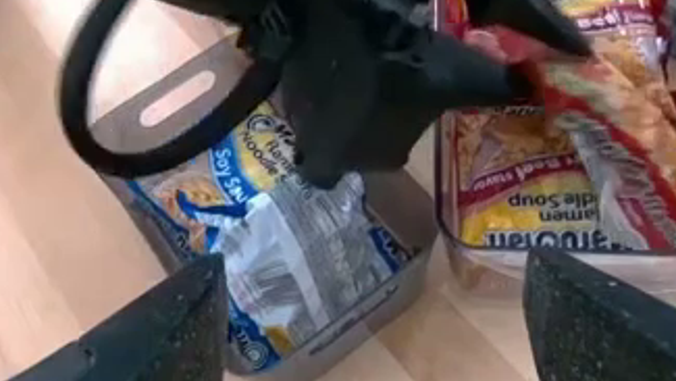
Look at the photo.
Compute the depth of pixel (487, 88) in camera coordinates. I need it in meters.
The depth is 0.308m.
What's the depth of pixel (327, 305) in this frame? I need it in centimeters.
35.8cm, roughly.
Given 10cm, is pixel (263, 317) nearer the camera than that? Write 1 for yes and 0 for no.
0
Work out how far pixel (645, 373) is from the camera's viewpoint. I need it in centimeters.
It's about 7.5cm away.
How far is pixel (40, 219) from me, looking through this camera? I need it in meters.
Roughly 0.498m.
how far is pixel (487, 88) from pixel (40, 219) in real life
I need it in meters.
Around 0.354m.
